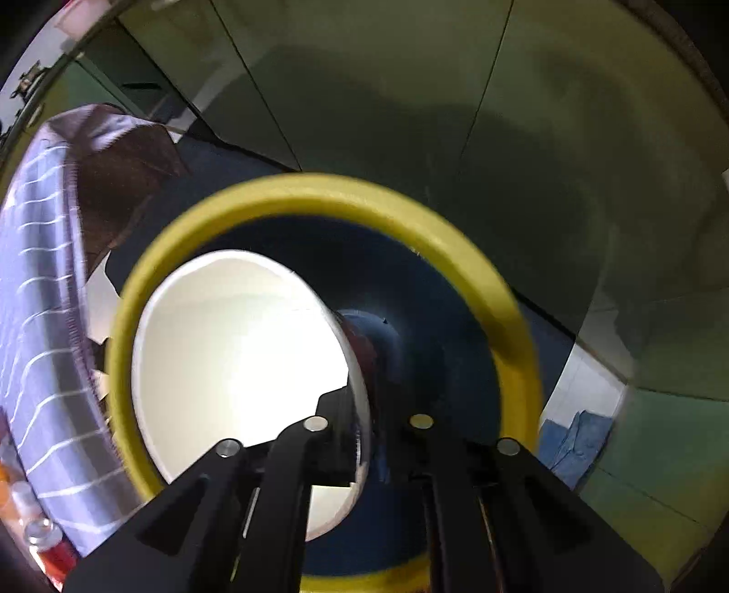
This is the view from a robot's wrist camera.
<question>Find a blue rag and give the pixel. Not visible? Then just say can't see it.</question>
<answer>(574, 438)</answer>
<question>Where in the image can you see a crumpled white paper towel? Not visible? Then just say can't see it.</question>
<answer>can't see it</answer>
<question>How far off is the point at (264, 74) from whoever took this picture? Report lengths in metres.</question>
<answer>0.339 m, roughly.</answer>
